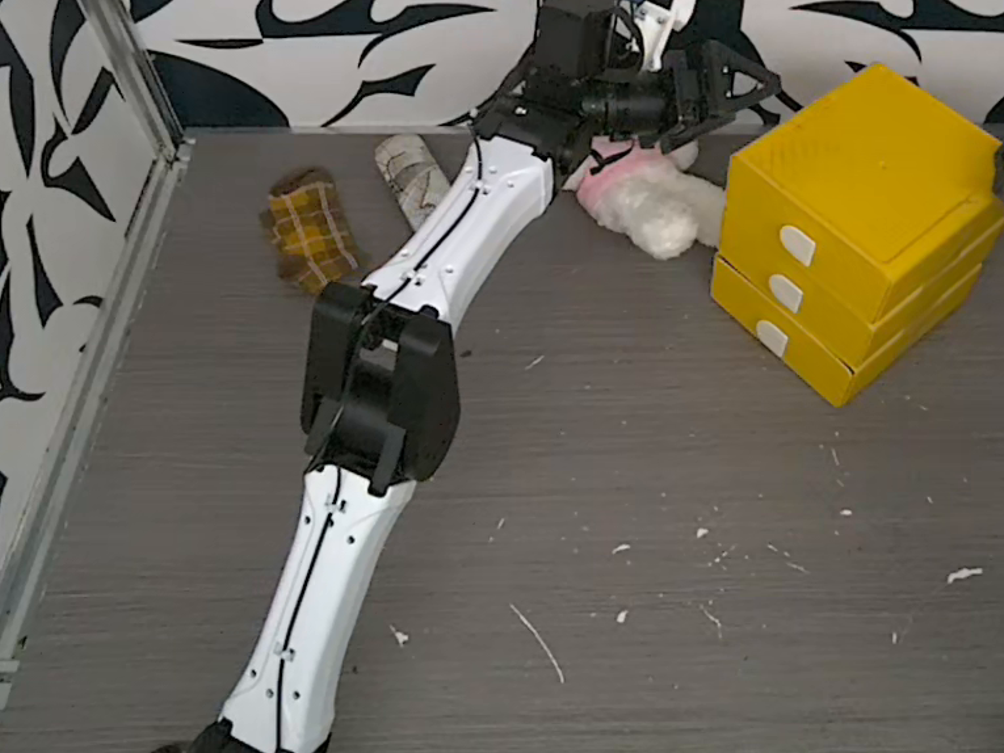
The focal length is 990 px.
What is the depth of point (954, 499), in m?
0.93
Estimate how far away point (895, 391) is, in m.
1.01
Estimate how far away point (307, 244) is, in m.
1.10
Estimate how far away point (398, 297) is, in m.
0.65
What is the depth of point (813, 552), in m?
0.90
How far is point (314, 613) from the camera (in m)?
0.66
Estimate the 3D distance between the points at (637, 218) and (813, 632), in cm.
41.9
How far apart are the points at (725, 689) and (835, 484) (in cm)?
21.5
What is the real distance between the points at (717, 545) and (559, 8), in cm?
49.7
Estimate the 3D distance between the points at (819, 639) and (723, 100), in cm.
46.9
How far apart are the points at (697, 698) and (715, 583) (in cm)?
9.8
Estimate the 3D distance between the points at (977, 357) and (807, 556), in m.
0.30
